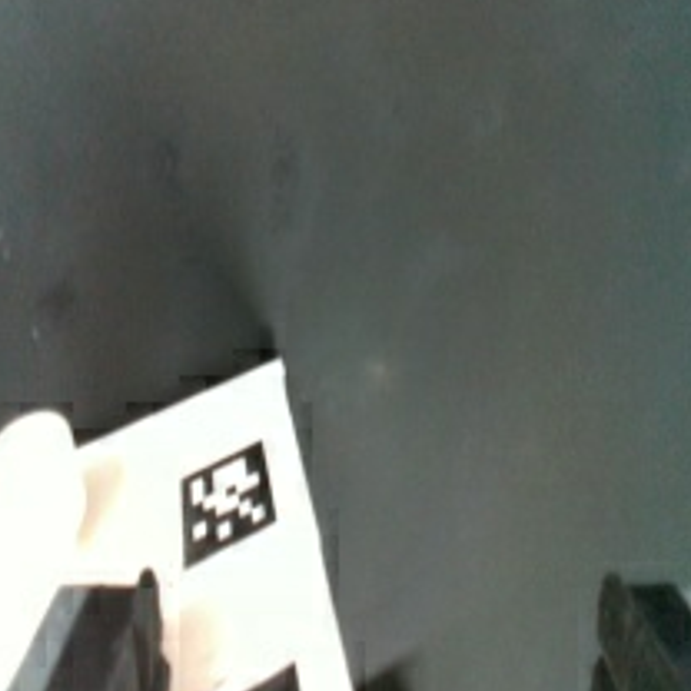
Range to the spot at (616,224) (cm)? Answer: The camera is 17.7cm from the spot at (616,224).
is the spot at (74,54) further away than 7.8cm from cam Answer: Yes.
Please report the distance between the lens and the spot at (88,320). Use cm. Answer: 13.3cm.
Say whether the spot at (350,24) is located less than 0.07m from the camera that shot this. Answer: No.
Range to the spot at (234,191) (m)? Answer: Maybe 0.137m.
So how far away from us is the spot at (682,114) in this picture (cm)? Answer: Close to 17.5cm.
